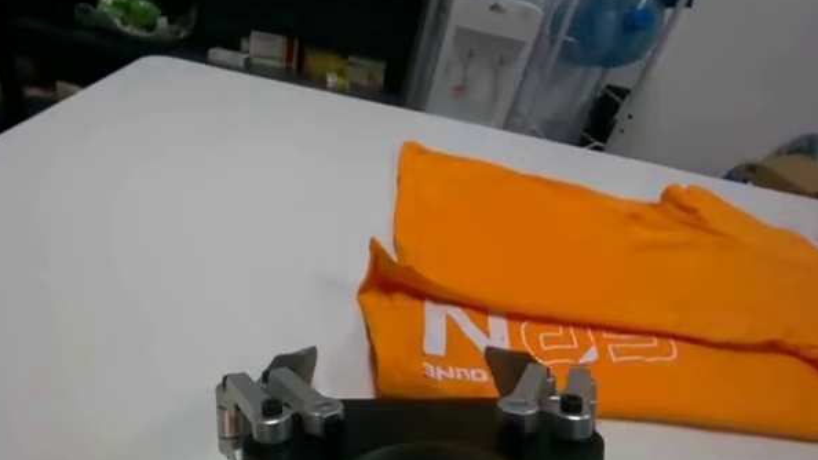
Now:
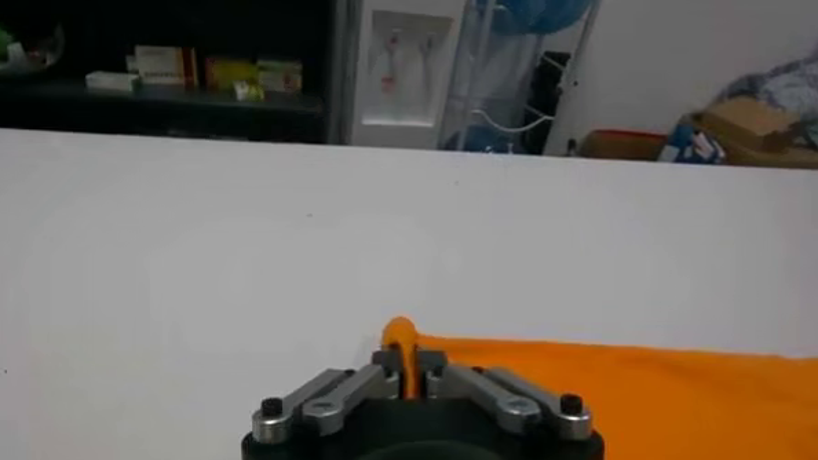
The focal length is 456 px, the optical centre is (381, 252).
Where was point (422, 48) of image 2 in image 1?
[494, 65]
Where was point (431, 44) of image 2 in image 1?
[502, 62]
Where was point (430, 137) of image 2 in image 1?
hidden
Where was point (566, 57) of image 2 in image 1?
[626, 91]
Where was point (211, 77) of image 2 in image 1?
[307, 65]
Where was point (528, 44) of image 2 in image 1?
[591, 76]
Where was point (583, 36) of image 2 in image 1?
[643, 74]
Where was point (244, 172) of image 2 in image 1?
[362, 116]
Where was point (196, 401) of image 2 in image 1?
[346, 202]
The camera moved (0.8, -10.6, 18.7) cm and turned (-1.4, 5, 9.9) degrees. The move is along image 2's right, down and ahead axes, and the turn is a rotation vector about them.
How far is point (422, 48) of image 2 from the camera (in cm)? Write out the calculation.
Match in image 1: (494, 65)
Lens distortion: small
Corrected for the turn = (494, 65) rotated by (1.4, -5, -9.9) degrees = (419, 41)
Parallax in y = 41 - 48 = -7 px, too small to triangulate
Depth ≈ 131.2 cm
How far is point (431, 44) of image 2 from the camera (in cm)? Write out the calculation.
Match in image 1: (502, 62)
Lens distortion: small
Corrected for the turn = (502, 62) rotated by (1.4, -5, -9.9) degrees = (427, 37)
Parallax in y = 37 - 44 = -7 px, too small to triangulate
Depth ≈ 130.6 cm
